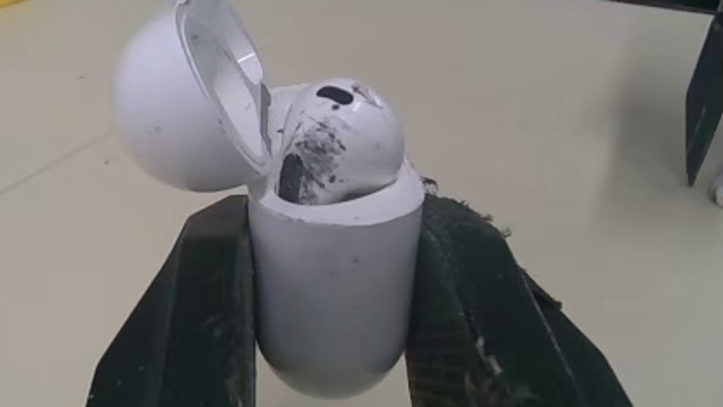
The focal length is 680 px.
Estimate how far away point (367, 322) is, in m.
0.077
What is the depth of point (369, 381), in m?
0.081
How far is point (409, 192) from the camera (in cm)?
7.5
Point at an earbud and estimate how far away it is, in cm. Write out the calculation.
Pixel: (344, 138)
Endpoints: (340, 79), (340, 202)
Span in the image = 202 - 79 = 123 px
True span: about 1.4 cm
Distance from the camera = focal length * true span / span in the image = 680 * 1.4 / 123 = 7.7 cm
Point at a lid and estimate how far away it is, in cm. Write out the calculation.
Pixel: (190, 91)
Endpoints: (156, 18), (227, 188)
Span in the image = sqrt((227 - 156)^2 + (188 - 18)^2) = 184 px
True span: about 2.0 cm
Distance from the camera = focal length * true span / span in the image = 680 * 2.0 / 184 = 7.4 cm
